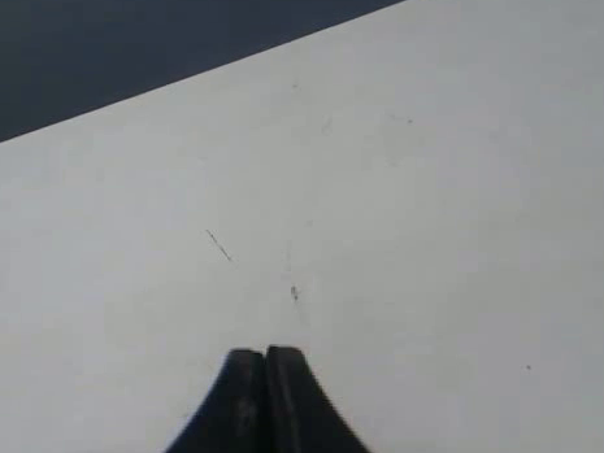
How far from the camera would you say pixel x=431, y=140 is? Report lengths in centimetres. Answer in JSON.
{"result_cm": 34.8}
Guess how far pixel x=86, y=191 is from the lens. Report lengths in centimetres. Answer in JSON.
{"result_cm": 40.4}
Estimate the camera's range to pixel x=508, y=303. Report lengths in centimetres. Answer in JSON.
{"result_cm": 30.0}
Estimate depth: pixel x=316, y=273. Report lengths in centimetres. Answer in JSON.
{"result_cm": 33.4}
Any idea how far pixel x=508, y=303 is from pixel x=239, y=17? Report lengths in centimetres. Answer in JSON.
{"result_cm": 50.5}
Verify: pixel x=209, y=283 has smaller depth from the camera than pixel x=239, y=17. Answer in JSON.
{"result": true}
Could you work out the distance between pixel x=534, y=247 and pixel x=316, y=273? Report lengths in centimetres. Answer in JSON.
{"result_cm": 10.5}
